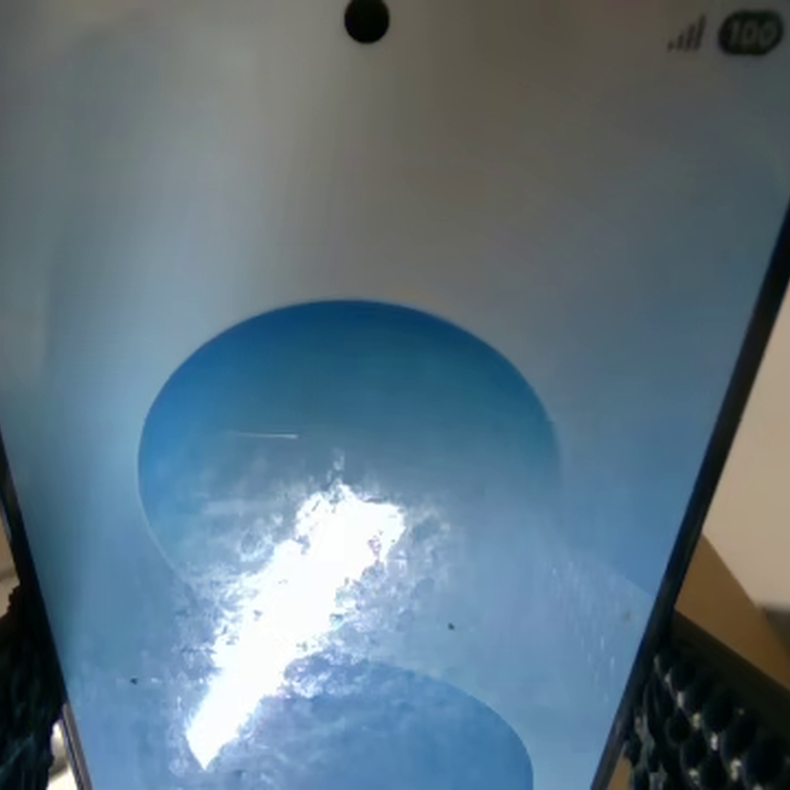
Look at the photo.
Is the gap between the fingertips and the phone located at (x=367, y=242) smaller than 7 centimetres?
yes
